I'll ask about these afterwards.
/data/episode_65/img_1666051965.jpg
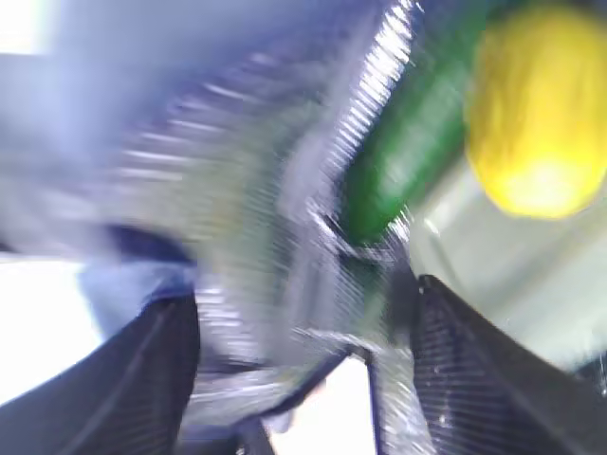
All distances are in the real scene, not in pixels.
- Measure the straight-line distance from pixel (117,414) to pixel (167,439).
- Approx. 3.0 centimetres.
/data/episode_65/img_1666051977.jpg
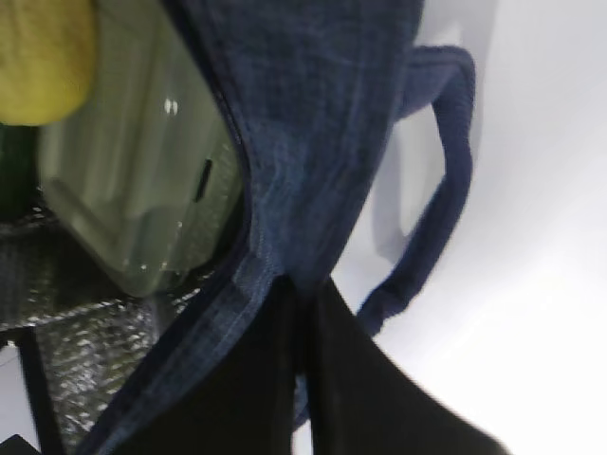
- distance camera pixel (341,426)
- Approx. 6.1 centimetres.
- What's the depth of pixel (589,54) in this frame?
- Approx. 17.9 centimetres.
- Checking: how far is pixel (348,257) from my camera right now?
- Approx. 25.9 centimetres.
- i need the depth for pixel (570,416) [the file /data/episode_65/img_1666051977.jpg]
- Approx. 22.3 centimetres.
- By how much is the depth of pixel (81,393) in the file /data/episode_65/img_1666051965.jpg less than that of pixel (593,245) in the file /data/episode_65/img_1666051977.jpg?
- 12.3 centimetres.
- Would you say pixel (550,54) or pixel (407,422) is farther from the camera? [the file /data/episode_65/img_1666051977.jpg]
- Pixel (550,54).
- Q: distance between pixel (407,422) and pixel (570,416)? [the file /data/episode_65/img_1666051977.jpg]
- Approx. 20.8 centimetres.
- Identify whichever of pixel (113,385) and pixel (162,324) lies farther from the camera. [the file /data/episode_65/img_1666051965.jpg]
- Pixel (162,324).
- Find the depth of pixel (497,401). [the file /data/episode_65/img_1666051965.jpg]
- Approx. 7.2 centimetres.
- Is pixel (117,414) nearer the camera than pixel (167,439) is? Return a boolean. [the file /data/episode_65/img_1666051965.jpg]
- True
